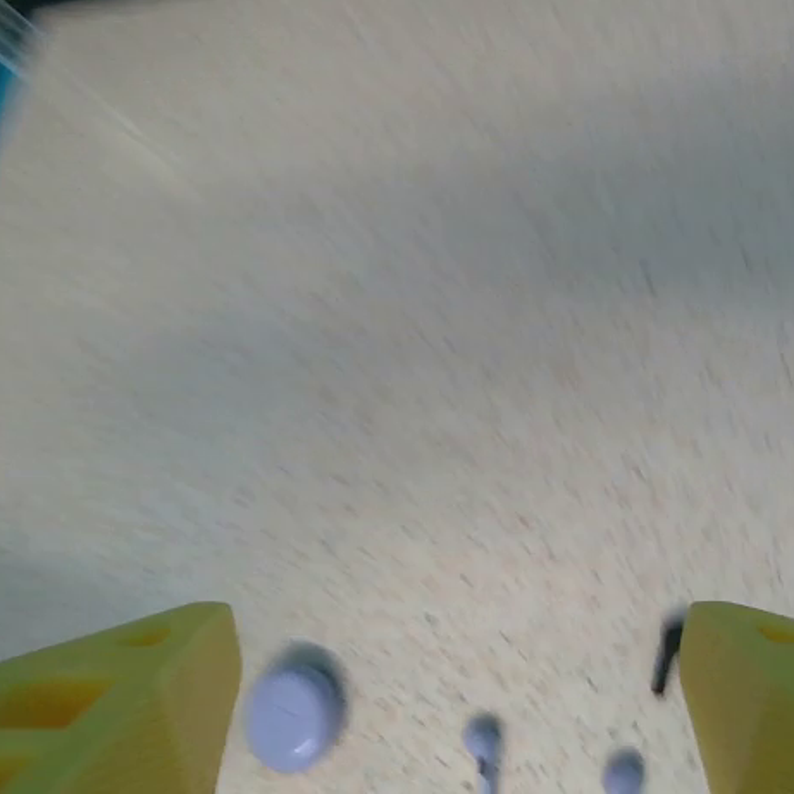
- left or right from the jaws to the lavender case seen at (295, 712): left
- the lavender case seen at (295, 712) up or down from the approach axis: down
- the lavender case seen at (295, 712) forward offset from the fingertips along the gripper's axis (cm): 15
